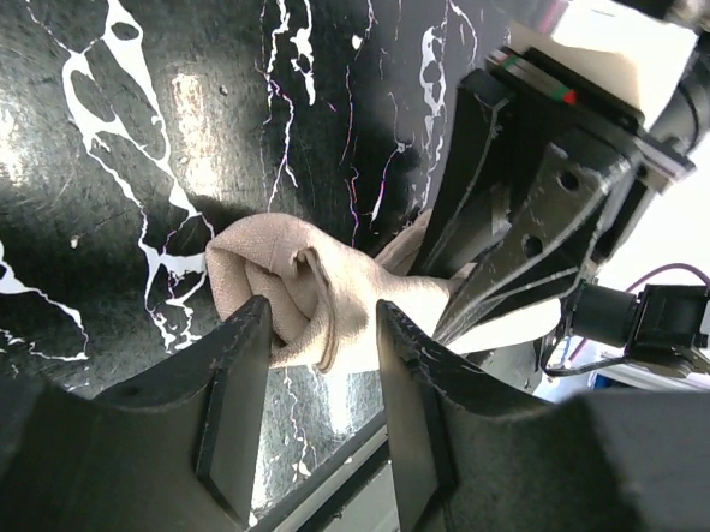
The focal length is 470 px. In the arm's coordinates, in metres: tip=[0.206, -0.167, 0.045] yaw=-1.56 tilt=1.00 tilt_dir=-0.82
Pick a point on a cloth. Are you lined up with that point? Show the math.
Cloth: at (323, 288)
Going straight down, the gripper lands at: (308, 302)
Gap right in the picture ≈ 0.004 m
Gap up in the picture ≈ 0.004 m
Picture right, in the arm's axes = (cos(yaw), sin(yaw)) = (cos(-1.56), sin(-1.56)) = (0.011, -1.000)
Picture up, in the arm's axes = (-sin(yaw), cos(yaw)) = (1.000, 0.011)
Move = gap right × picture right + gap up × picture up = 0.004 × (0.011, -1.000) + 0.004 × (1.000, 0.011) = (0.004, -0.004) m
New position = tip + move = (0.206, -0.167) + (0.004, -0.004) = (0.210, -0.171) m
Length of the move = √(0.004² + (-0.004)²) = 0.006 m
Lined up (within 0.02 m)? 0.006 < 0.02, so yes
